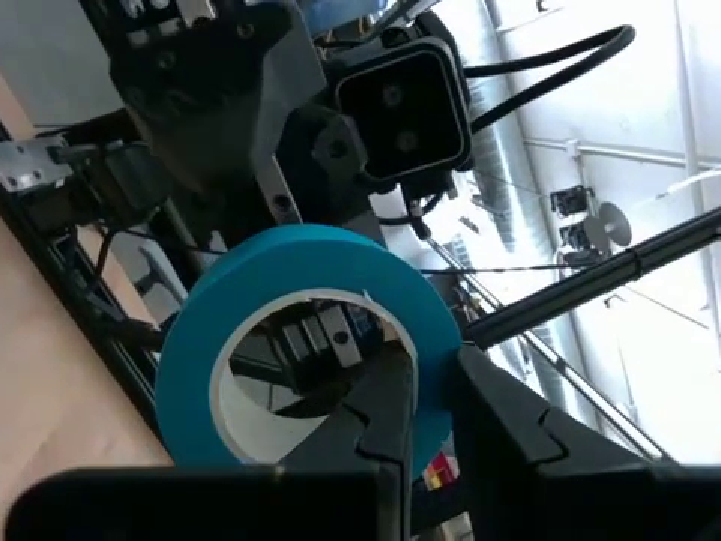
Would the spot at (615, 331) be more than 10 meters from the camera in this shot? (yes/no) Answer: No
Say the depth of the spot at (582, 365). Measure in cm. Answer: 461.1 centimeters
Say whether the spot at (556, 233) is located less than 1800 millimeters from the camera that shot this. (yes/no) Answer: No
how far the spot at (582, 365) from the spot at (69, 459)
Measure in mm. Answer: 4869 millimeters
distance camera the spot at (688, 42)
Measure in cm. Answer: 243.7 centimeters
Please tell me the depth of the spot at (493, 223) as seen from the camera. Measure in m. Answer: 5.013 meters
